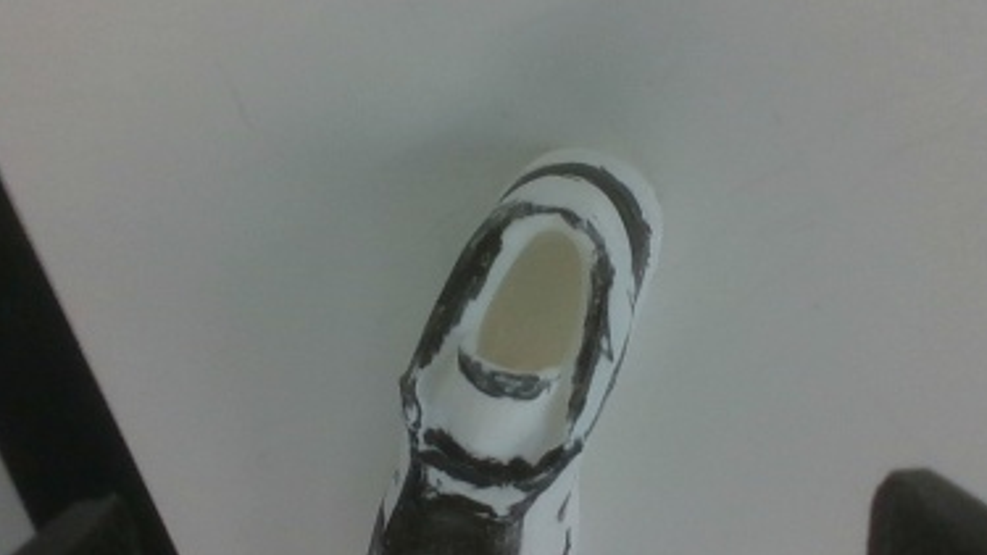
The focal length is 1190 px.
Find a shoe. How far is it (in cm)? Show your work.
Pixel: (501, 435)
Edge pixels: (405, 417), (578, 463)
Span in the image = sqrt((578 - 405)^2 + (463 - 417)^2) = 179 px
True span ≈ 4.1 cm
Depth = focal length * true span / span in the image = 1190 * 4.1 / 179 = 27.3 cm
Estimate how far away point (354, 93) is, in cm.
34.8
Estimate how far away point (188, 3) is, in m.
0.36
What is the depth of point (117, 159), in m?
0.37
